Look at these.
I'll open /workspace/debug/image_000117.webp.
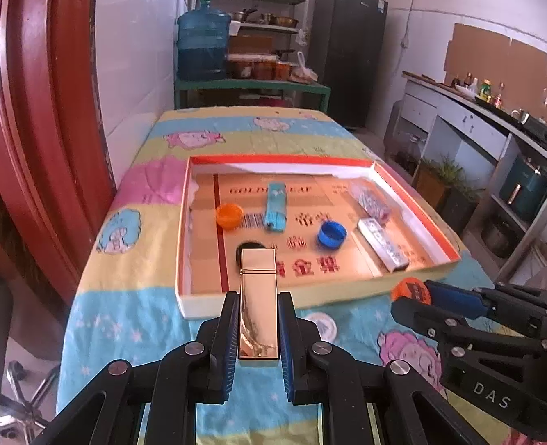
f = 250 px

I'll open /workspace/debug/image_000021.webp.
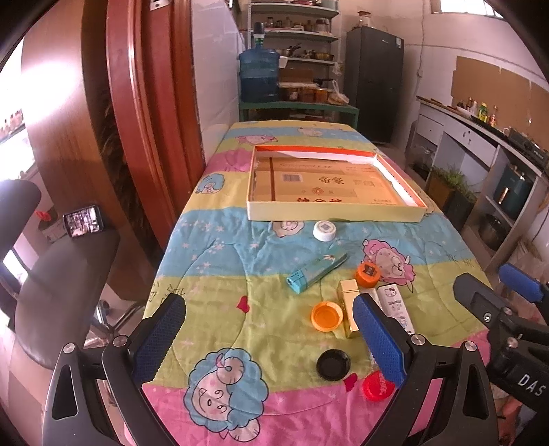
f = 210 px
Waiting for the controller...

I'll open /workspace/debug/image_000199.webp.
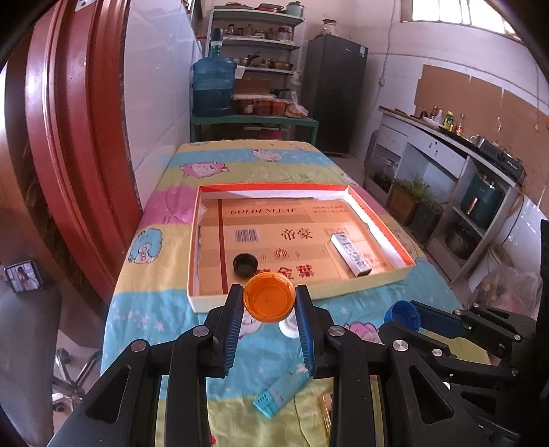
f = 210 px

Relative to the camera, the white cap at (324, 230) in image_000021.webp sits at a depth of 27 cm.
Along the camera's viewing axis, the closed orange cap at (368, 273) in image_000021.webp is 22 cm out.
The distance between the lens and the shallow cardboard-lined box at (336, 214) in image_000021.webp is 30 cm.
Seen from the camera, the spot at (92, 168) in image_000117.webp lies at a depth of 24 cm.
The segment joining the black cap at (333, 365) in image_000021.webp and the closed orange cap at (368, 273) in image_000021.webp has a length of 11 cm.
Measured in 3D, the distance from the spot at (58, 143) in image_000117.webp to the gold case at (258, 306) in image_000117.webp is 25 cm.
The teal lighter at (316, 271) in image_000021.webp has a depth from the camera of 23 cm.
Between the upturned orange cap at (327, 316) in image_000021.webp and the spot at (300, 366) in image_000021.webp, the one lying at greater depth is the upturned orange cap at (327, 316) in image_000021.webp.
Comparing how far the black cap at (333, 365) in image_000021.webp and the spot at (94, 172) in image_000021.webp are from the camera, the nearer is the black cap at (333, 365) in image_000021.webp.
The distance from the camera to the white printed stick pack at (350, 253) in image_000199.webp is 29 cm.
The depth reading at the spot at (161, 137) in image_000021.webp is 32 cm.
